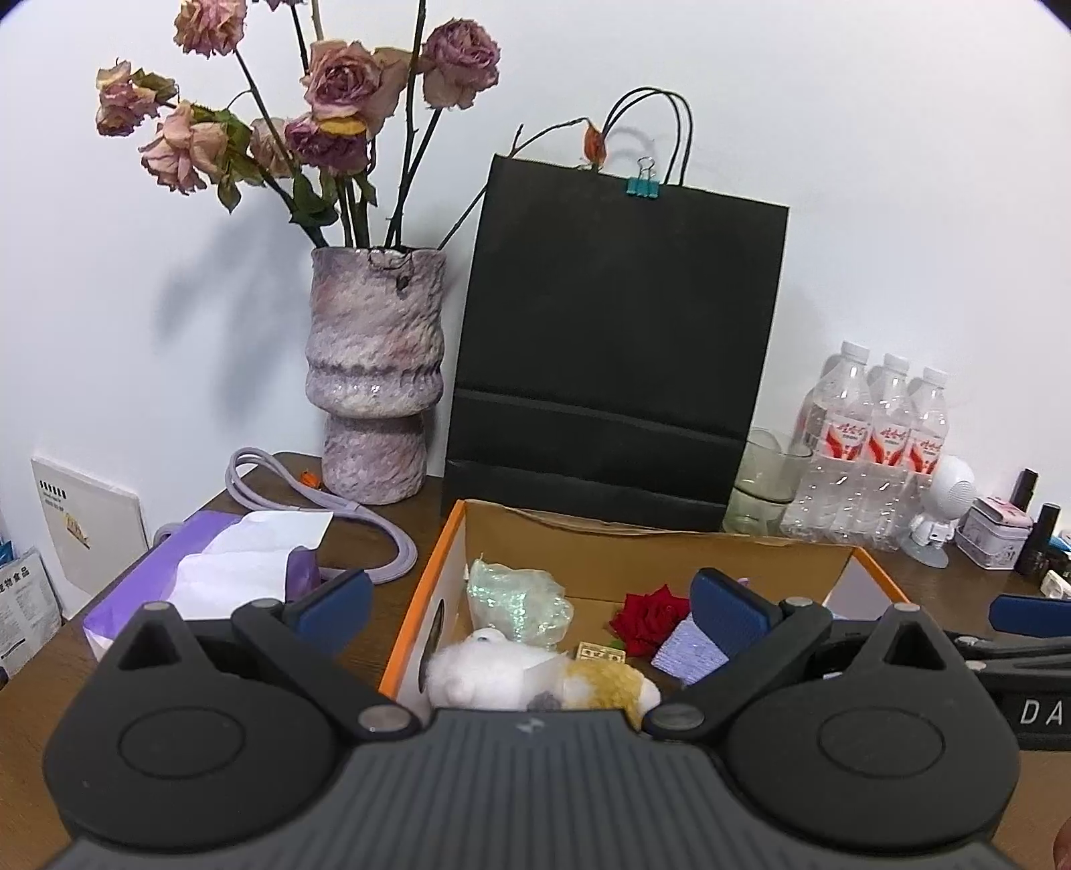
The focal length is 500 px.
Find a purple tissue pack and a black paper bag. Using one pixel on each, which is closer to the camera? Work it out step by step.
Purple tissue pack: pixel (150, 581), depth ≈ 20.6 cm
Black paper bag: pixel (615, 336), depth ≈ 39.5 cm
Depths: 20.6 < 39.5
Answer: purple tissue pack
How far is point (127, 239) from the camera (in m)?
0.501
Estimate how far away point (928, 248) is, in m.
0.412
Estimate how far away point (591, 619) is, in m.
0.352
